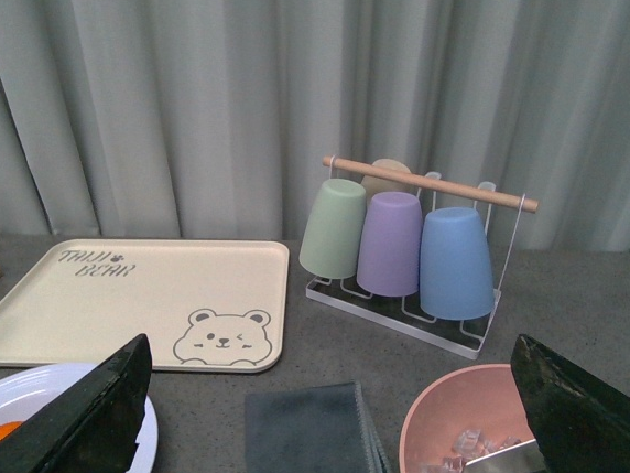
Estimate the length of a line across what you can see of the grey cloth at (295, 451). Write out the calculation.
Real size ≈ 12.1 cm
Opposite edges: (245, 457), (379, 442)
Size in the image = √((379 − 245)² + (457 − 442)²) = 135 px
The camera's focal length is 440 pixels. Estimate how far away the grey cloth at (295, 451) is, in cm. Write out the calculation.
Distance = focal length × real size / size in the image = 440 × 12.1 / 135 = 39.4 cm
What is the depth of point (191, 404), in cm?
45.2
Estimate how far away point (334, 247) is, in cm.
52.7
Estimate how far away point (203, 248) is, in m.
0.716
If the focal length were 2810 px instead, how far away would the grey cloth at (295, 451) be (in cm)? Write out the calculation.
Distance = focal length × real size / size in the image = 2810 × 12.1 / 135 = 251.9 cm
